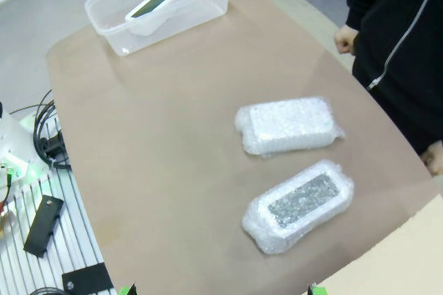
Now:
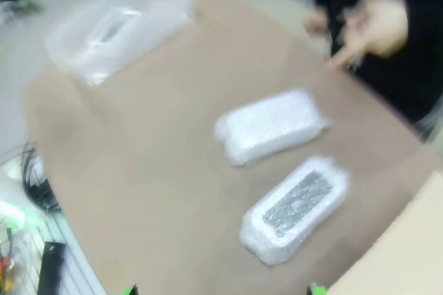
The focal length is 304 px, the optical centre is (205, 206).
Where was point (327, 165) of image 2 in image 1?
[337, 171]
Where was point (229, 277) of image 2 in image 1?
[224, 257]
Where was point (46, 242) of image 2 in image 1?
[44, 196]
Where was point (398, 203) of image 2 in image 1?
[395, 221]
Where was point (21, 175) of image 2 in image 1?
[32, 126]
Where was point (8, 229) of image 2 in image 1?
[9, 175]
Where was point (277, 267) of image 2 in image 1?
[273, 257]
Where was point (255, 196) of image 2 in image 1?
[263, 186]
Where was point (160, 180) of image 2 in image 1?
[175, 153]
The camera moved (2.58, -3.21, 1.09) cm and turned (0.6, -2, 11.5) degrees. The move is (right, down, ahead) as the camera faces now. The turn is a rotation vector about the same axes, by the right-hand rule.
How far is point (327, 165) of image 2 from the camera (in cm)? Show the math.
Same point in image 1: (337, 171)
Lens distortion: too large to triangulate
Estimated depth ≈ 41.7 cm
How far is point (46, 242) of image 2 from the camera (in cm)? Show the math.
Same point in image 1: (44, 196)
Lens distortion: too large to triangulate
Estimated depth ≈ 68.2 cm
